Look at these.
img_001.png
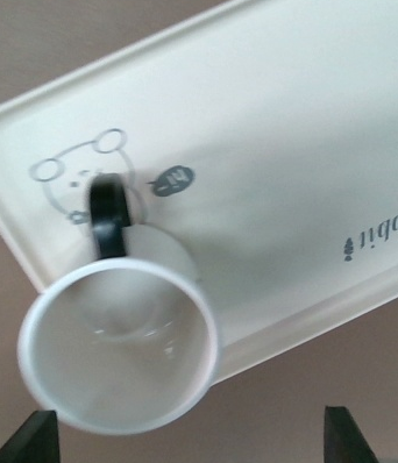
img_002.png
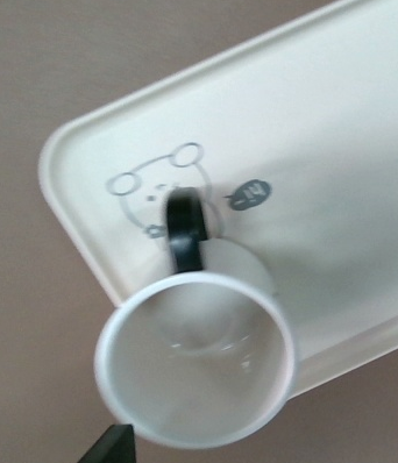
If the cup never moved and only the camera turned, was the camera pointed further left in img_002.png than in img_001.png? yes
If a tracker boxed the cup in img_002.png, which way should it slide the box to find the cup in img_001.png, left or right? left
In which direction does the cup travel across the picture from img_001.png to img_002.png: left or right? right
